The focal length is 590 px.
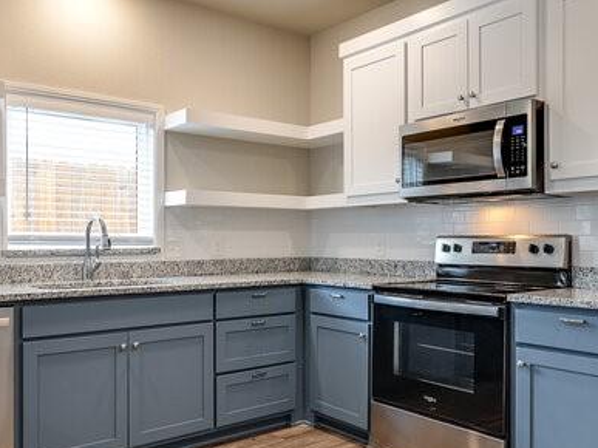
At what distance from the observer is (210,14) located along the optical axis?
4075 mm

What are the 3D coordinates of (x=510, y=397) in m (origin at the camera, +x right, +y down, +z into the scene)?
(0.92, 0.76, 2.60)

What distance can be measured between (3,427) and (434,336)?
2.04 m

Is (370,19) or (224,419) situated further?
(370,19)

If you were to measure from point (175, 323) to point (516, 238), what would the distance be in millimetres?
1835

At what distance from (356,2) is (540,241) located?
2029 mm

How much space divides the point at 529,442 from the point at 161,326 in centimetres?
180

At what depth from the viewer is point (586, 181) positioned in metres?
2.67

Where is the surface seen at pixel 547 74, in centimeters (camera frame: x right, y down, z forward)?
(112, -67, 280)

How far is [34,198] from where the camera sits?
323 cm

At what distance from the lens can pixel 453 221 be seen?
353 cm

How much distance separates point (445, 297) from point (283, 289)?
1.08 m

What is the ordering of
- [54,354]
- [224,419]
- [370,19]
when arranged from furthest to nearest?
1. [370,19]
2. [224,419]
3. [54,354]

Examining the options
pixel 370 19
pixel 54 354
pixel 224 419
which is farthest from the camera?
pixel 370 19

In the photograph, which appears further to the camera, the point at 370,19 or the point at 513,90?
the point at 370,19

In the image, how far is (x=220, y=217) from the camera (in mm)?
4014

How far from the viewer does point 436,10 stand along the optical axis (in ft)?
10.7

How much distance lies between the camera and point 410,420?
9.84 feet

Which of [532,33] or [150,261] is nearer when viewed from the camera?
[532,33]

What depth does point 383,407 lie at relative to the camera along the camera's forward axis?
124 inches

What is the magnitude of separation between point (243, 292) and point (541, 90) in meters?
1.83

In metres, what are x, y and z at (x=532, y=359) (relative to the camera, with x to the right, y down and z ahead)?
(0.98, 0.57, 2.53)

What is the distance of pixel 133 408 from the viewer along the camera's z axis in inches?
114
